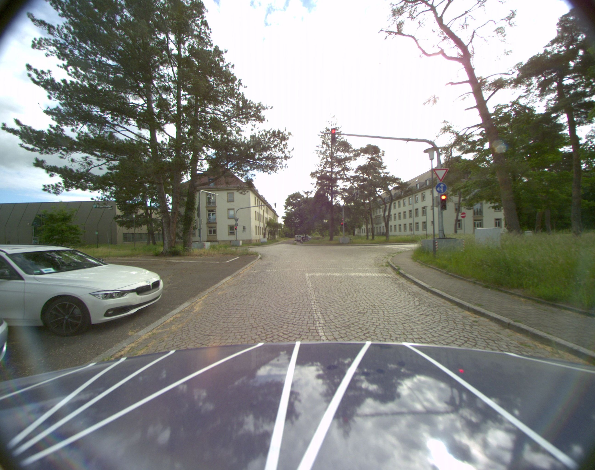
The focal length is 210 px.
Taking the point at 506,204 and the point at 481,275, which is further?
the point at 506,204

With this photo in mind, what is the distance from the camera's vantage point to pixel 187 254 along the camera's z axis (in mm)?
17027

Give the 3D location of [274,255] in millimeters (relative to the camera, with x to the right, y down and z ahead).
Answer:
(-2005, 1566, 17510)

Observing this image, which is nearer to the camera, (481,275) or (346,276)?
(481,275)

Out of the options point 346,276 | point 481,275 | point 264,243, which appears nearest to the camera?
point 481,275

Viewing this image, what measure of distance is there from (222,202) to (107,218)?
24.6 metres

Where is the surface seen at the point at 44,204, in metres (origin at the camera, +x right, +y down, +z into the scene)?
(-53.71, -7.00, 44.23)

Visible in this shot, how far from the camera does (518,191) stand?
704 inches

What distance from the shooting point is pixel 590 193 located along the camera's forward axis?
65033 mm

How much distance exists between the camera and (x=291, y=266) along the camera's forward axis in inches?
444

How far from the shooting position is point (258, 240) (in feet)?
167

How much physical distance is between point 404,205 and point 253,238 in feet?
140

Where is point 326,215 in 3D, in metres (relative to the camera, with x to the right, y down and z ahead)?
(5.53, -4.35, 41.40)

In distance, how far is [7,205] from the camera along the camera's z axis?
44.2 m

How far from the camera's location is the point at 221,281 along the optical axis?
8.17m

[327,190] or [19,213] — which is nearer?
[327,190]

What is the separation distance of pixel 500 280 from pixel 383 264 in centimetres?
643

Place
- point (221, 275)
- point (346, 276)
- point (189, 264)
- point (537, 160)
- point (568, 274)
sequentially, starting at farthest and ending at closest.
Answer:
point (537, 160)
point (189, 264)
point (221, 275)
point (346, 276)
point (568, 274)

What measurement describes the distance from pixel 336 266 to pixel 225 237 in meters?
37.8

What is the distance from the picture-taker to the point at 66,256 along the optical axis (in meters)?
4.65

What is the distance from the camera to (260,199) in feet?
182

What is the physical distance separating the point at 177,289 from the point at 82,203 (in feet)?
186

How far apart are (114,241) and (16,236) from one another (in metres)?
21.0
